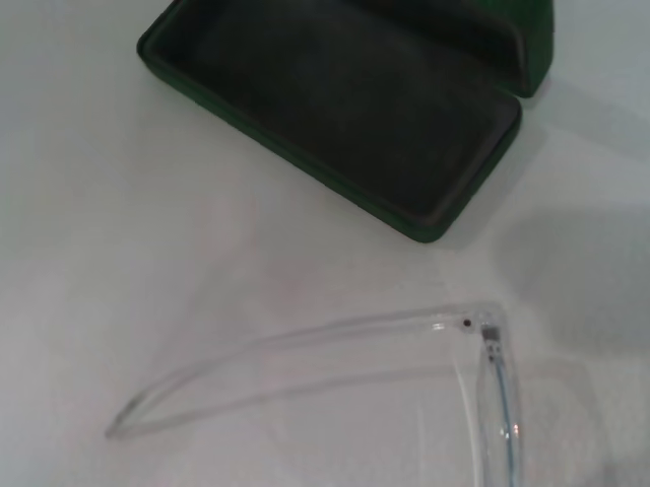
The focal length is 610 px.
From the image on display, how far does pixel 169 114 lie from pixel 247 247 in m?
0.08

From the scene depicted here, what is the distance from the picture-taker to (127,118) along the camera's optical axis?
0.978 ft

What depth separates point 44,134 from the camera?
30.5 centimetres

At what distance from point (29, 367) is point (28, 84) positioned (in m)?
0.15

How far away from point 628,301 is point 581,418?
0.05 m

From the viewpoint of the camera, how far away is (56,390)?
0.26 m

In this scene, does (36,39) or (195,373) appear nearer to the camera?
(195,373)

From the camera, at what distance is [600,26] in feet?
0.89

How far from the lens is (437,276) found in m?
0.25

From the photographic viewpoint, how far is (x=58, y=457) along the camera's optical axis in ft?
0.81

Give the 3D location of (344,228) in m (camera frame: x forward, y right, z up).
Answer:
(0.260, 0.005, 0.007)

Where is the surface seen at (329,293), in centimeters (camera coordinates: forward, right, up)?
(25.1, -0.1, -2.0)

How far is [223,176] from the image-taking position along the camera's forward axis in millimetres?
278

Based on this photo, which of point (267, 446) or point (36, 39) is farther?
point (36, 39)

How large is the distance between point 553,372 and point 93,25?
0.28 metres

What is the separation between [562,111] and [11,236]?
0.829 ft

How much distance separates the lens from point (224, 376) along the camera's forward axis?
0.25m

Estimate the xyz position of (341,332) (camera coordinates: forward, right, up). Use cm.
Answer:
(24.4, 0.4, -3.5)

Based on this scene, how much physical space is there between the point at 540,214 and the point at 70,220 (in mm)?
207

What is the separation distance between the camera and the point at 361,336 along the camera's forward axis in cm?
24.3
